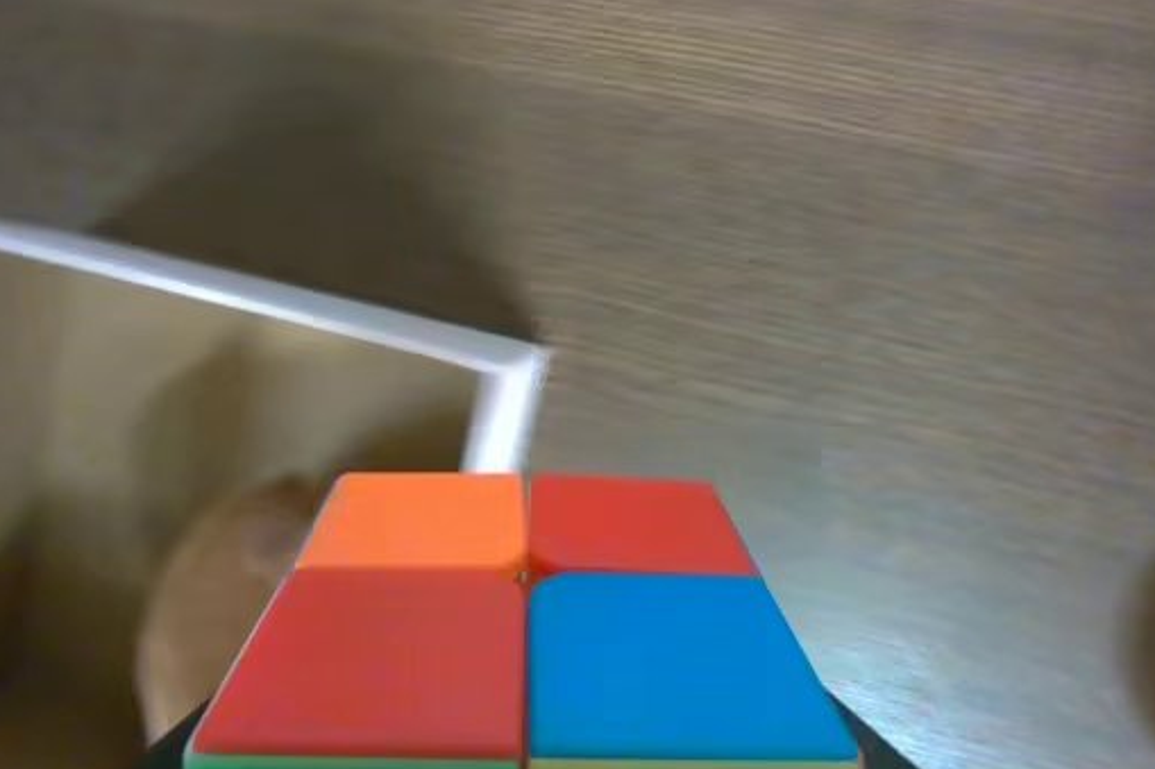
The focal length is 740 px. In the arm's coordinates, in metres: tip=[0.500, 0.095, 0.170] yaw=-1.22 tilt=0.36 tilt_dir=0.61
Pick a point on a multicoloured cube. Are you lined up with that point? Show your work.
Multicoloured cube: at (518, 640)
Going straight down, the gripper lands at: (571, 451)
Error right in the picture ≈ 0.001 m
Error up in the picture ≈ 0.015 m, after correcting for the viewing angle (in raw pixels, the point is below the landing spot)
Picture right, in the arm's axes = (cos(yaw), sin(yaw)) = (cos(-1.22), sin(-1.22)) = (0.344, -0.939)
Picture up, in the arm's axes = (-sin(yaw), cos(yaw)) = (0.939, 0.344)
Move = error right × picture right + error up × picture up = 0.001 × (0.344, -0.939) + 0.015 × (0.939, 0.344) = (0.014, 0.004) m
Goal = tip + move = (0.500, 0.095) + (0.014, 0.004) = (0.514, 0.099) m
Length of the move = √(0.014² + 0.004²) = 0.015 m
Lined up (within 0.02 m)? 0.015 < 0.02, so yes
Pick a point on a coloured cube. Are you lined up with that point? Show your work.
Coloured cube: at (613, 525)
Going straight down, the gripper lands at: (571, 451)
Error right in the picture ≈ 0.011 m
Error up in the picture ≈ 0.021 m, after correcting for the viewing angle (in raw pixels, the point is below the landing spot)
Picture right, in the arm's axes = (cos(yaw), sin(yaw)) = (cos(-1.22), sin(-1.22)) = (0.344, -0.939)
Picture up, in the arm's axes = (-sin(yaw), cos(yaw)) = (0.939, 0.344)
Move = error right × picture right + error up × picture up = 0.011 × (0.344, -0.939) + 0.021 × (0.939, 0.344) = (0.024, -0.003) m
Goal = tip + move = (0.500, 0.095) + (0.024, -0.003) = (0.524, 0.092) m
Length of the move = √(0.024² + (-0.003)²) = 0.024 m
Lined up (within 0.02 m)? 0.024 ≥ 0.02, so no
